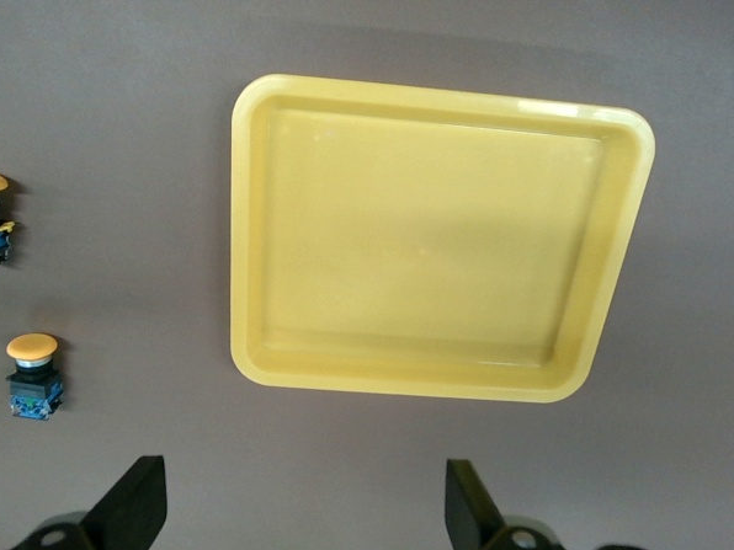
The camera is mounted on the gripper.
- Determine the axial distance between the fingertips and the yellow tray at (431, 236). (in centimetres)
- Estimated 26.9 cm.
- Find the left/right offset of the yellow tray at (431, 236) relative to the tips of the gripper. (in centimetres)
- 9.2 cm to the right, more or less.
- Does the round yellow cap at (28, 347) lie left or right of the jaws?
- Left, as far as I can tell.
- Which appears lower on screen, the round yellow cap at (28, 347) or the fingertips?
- The fingertips are lower in the shot.
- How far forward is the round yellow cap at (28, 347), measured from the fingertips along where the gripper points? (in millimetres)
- 267 mm forward.
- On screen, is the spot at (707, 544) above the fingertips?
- No.
